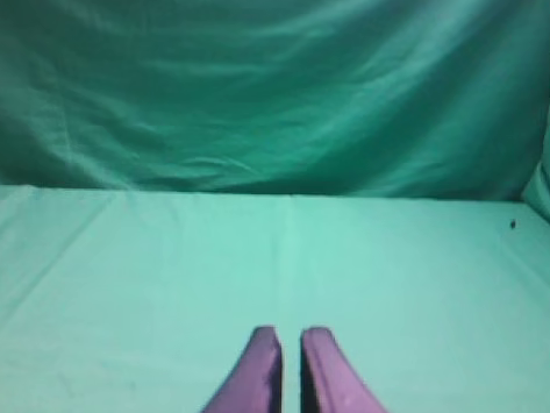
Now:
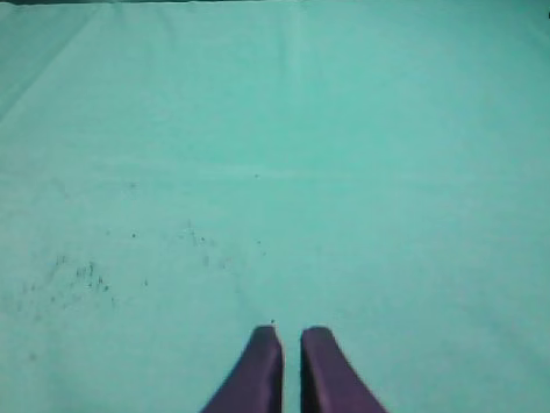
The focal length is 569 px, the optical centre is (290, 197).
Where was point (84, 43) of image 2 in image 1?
[97, 232]
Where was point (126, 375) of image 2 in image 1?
out of view
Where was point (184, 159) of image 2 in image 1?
[182, 359]
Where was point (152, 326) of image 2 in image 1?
out of view
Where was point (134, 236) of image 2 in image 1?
out of view
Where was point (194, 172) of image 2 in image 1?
[191, 373]
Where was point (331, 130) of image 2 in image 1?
hidden
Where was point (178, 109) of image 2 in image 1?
[179, 305]
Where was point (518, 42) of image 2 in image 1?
[483, 251]
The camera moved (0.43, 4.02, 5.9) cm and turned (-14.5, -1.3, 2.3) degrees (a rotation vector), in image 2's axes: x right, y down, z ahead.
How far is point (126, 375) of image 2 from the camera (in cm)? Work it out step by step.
Same point in image 1: out of view, so can't triangulate
Depth by eye ≈ 27.1 cm
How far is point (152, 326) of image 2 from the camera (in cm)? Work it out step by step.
Same point in image 1: out of view, so can't triangulate
Depth by eye ≈ 29.3 cm
